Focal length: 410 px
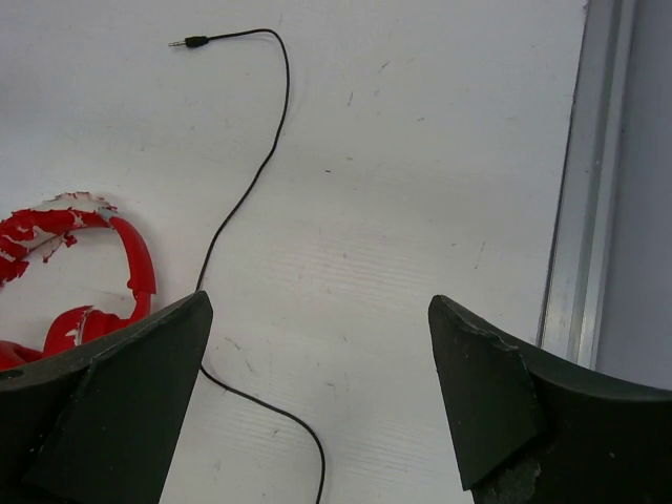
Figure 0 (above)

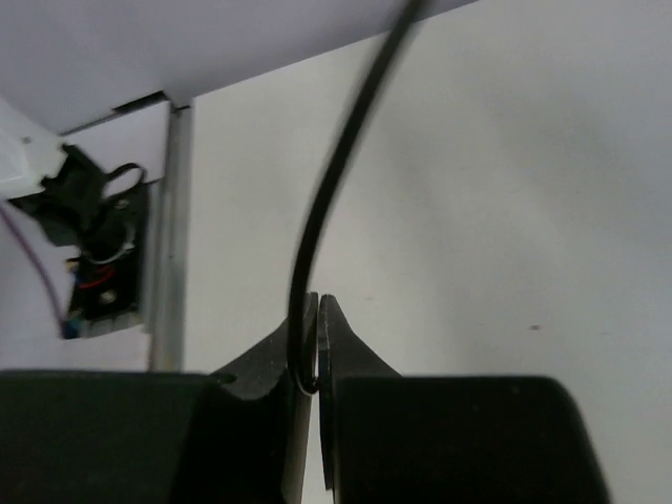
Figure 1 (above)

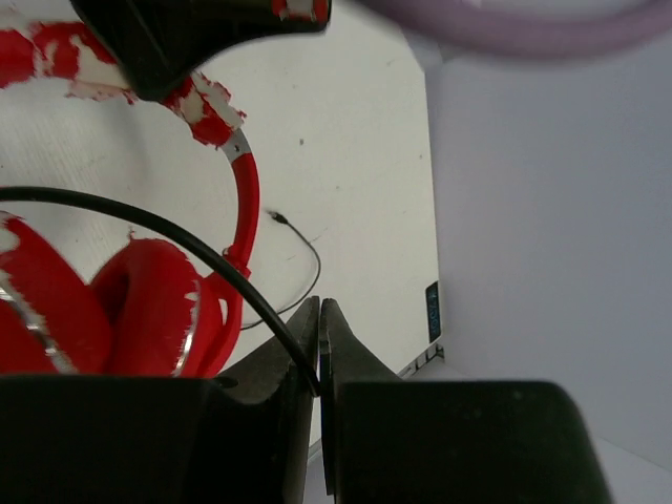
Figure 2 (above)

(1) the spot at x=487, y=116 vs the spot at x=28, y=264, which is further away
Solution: spot at x=487, y=116
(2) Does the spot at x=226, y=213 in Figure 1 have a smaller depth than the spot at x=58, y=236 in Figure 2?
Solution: no
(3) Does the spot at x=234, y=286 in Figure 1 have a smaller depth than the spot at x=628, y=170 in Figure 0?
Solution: no
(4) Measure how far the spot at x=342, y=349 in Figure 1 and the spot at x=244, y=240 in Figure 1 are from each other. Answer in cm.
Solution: 40.9
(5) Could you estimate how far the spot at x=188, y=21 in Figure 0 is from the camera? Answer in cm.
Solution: 37.9
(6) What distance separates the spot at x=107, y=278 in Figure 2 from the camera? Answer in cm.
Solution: 18.2
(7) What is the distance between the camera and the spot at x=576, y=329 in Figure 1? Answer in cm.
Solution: 34.6
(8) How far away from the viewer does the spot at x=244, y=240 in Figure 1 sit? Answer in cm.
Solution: 48.6
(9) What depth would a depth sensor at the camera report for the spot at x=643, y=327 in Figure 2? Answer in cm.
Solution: 47.1
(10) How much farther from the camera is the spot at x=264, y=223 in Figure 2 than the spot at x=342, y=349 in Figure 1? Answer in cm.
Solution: 33.5
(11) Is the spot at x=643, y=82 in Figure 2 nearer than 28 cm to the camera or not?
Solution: no
